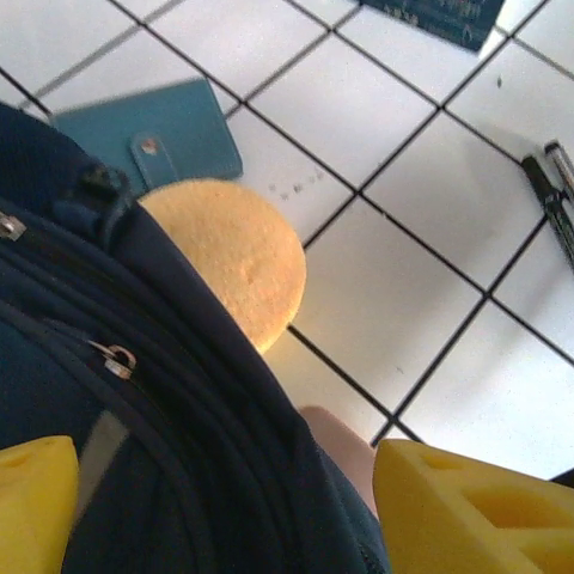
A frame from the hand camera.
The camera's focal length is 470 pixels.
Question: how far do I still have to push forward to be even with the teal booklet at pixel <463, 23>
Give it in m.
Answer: 0.336m

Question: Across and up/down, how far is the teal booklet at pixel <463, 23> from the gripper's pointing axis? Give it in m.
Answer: Right: 0.181m and up: 0.095m

